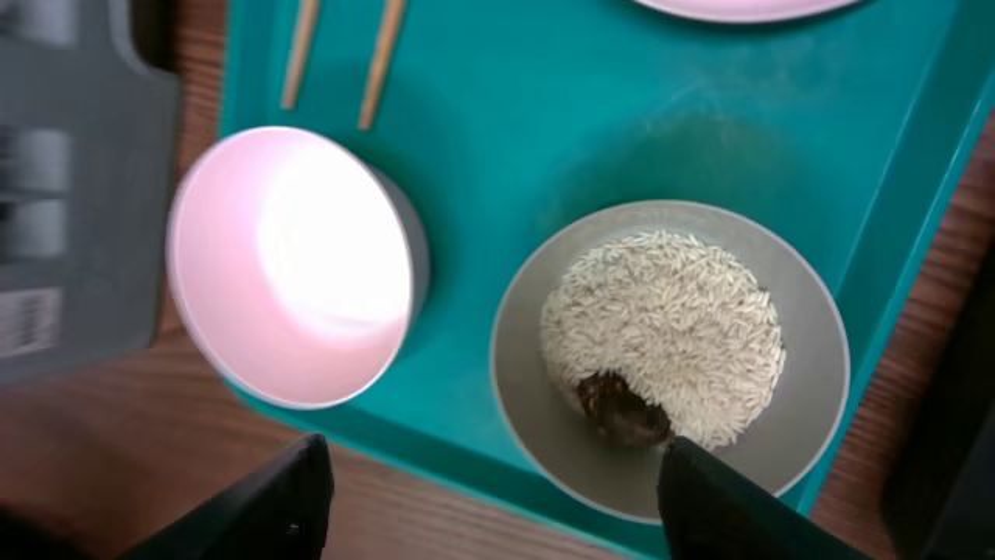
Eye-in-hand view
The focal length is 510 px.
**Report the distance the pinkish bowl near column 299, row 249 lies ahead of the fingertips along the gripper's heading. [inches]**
6.3

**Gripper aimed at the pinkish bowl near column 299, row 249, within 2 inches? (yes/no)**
No

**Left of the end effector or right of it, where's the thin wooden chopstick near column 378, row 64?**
left

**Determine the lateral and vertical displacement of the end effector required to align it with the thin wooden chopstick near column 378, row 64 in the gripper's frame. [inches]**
2.1 to the left, then 2.5 up

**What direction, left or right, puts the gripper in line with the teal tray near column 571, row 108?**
right

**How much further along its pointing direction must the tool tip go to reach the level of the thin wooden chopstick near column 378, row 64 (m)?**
0.175

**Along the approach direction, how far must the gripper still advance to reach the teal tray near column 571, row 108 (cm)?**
15.1

